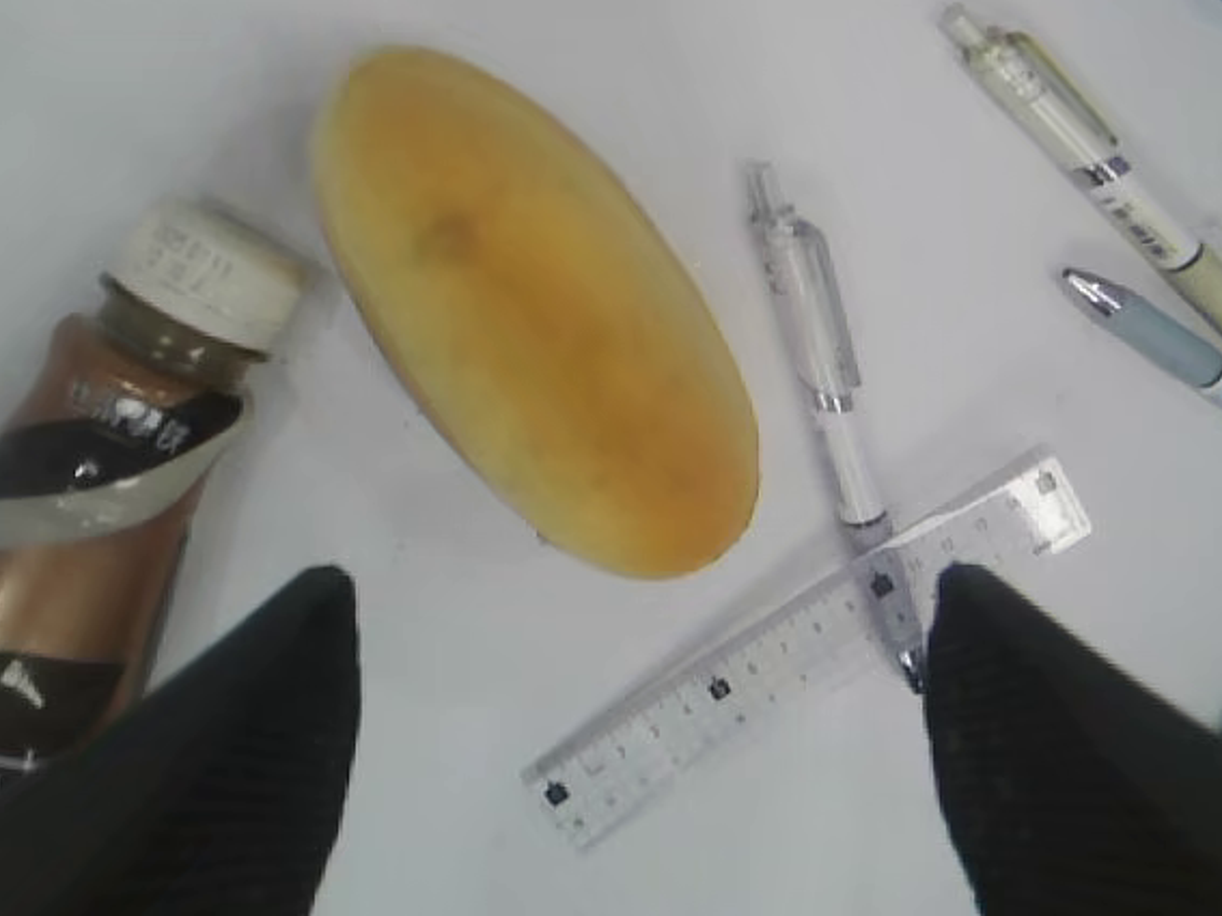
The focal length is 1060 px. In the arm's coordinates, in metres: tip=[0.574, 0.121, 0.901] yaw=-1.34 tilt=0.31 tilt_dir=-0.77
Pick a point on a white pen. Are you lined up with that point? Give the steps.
White pen: pixel (804, 289)
Spot straight below the gripper: (533, 453)
Gap right in the picture: about 0.076 m
Gap up in the picture: about 0.021 m
Picture right, in the arm's axes = (cos(yaw), sin(yaw)) = (cos(-1.34), sin(-1.34)) = (0.229, -0.973)
Picture up, in the arm's axes = (-sin(yaw), cos(yaw)) = (0.973, 0.229)
Move = gap right * picture right + gap up * picture up = 0.076 * (0.229, -0.973) + 0.021 * (0.973, 0.229) = (0.038, -0.069) m
Goal = tip + move = (0.574, 0.121) + (0.038, -0.069) = (0.612, 0.052) m
Distance to move = sqrt(0.038^2 + (-0.069)^2) = 0.079 m
Lined up (within 0.02 m)? 0.079 >= 0.02, so no
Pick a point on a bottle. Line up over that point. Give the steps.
Bottle: pixel (61, 526)
Spot straight below the gripper: (533, 453)
Gap right in the picture: about -0.081 m
Gap up in the picture: about -0.011 m
Picture right, in the arm's axes = (cos(yaw), sin(yaw)) = (cos(-1.34), sin(-1.34)) = (0.229, -0.973)
Picture up, in the arm's axes = (-sin(yaw), cos(yaw)) = (0.973, 0.229)
Move = gap right * picture right + gap up * picture up = -0.081 * (0.229, -0.973) + (-0.011) * (0.973, 0.229) = (-0.029, 0.076) m
Goal = tip + move = (0.574, 0.121) + (-0.029, 0.076) = (0.545, 0.197) m
Distance to move = sqrt((-0.029)^2 + 0.076^2) = 0.081 m
Already lined up (within 0.02 m)? 0.081 >= 0.02, so no
